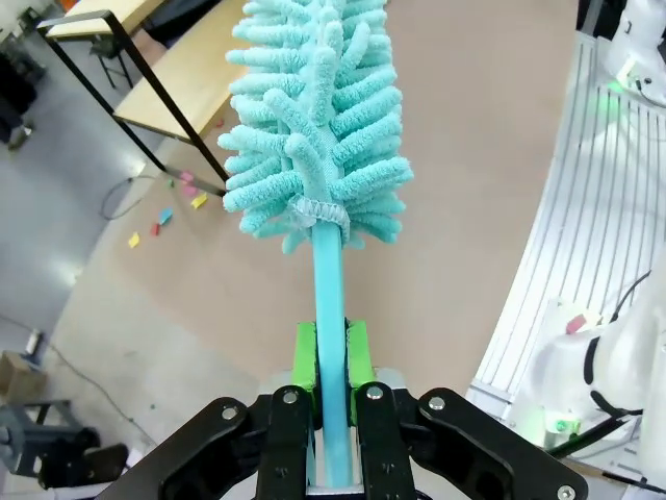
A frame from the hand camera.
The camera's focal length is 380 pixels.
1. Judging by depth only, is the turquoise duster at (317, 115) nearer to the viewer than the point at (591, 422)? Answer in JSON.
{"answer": true}
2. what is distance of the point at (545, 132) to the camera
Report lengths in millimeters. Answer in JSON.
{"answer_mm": 528}
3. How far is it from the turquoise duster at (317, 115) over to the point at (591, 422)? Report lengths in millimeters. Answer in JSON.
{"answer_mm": 515}
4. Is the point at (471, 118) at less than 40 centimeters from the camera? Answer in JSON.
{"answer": false}
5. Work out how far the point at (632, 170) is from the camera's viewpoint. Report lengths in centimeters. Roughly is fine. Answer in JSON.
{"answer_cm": 63}
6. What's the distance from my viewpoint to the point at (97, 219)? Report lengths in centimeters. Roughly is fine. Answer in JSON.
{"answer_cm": 181}
